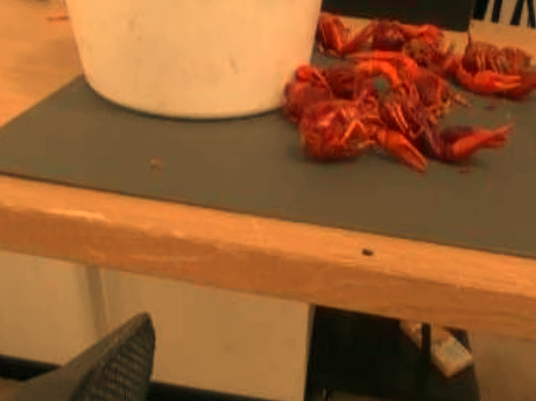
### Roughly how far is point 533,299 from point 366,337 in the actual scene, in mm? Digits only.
1133

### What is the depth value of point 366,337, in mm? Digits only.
1331

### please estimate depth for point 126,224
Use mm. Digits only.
268

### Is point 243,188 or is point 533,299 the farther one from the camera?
point 243,188

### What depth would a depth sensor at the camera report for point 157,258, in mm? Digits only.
268

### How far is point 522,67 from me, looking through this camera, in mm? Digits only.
512

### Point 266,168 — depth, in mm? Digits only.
324

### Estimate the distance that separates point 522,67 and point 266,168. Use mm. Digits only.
336

